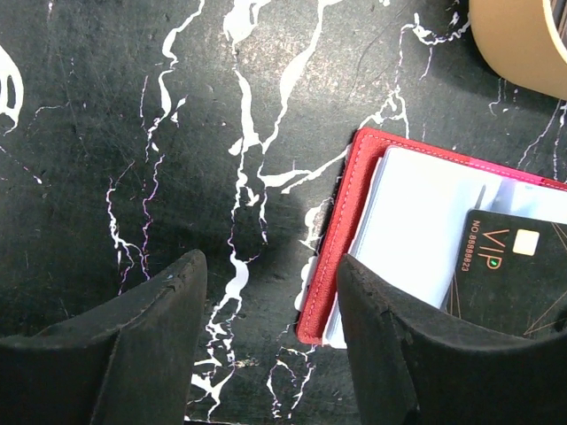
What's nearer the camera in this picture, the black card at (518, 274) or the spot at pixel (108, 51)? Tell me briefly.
The spot at pixel (108, 51) sits closer.

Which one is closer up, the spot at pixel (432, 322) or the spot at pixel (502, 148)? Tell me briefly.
Closer: the spot at pixel (432, 322)

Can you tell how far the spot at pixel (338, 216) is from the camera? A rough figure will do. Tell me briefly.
Maybe 0.17 metres.

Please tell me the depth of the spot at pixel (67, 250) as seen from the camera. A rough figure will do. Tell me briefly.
I'd estimate 0.15 metres.

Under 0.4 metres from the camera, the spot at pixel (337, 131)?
Yes

